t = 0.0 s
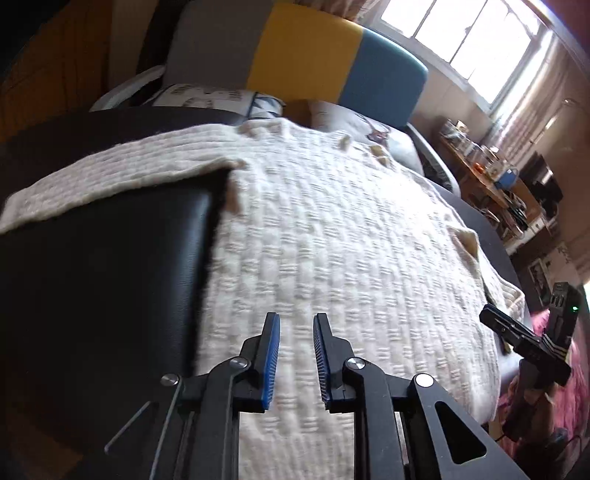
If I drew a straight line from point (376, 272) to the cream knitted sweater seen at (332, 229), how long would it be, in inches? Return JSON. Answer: {"answer_in": 2.6}
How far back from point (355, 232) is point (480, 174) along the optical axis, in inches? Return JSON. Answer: {"answer_in": 28.0}
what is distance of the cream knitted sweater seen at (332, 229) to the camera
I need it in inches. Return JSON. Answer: {"answer_in": 9.6}
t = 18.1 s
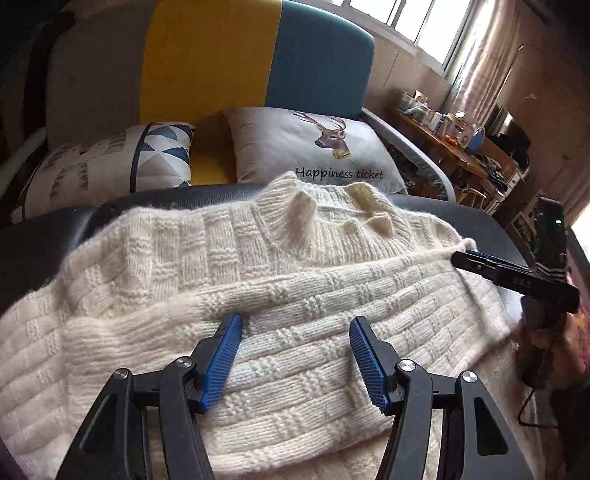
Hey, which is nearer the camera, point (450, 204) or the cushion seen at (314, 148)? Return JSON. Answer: {"answer": "point (450, 204)"}
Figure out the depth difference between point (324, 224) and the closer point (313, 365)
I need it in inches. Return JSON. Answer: {"answer_in": 3.0}
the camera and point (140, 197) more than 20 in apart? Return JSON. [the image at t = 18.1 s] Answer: {"answer": false}
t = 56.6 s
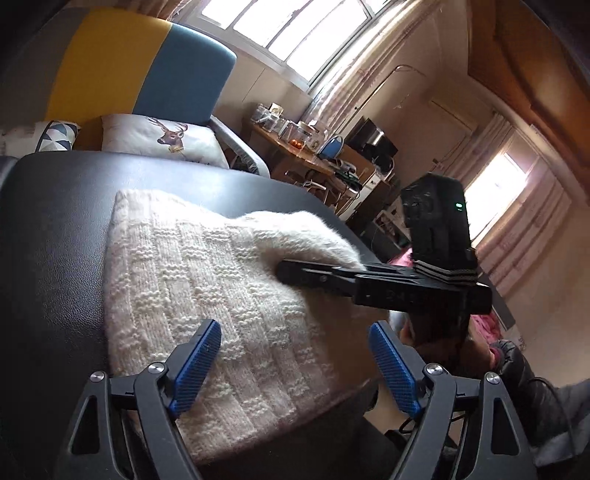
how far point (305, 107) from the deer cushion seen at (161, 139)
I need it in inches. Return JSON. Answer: {"answer_in": 51.1}
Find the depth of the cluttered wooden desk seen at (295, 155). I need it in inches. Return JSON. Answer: {"answer_in": 42.6}
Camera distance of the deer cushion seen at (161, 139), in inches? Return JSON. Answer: {"answer_in": 22.8}
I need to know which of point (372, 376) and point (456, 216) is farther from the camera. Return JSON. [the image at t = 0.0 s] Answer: {"answer": "point (456, 216)"}
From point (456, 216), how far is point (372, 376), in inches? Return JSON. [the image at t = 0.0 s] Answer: {"answer_in": 20.7}
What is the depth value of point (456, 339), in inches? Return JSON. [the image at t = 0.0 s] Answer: {"answer_in": 8.6}
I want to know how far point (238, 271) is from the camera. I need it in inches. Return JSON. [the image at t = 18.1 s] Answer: {"answer_in": 5.5}
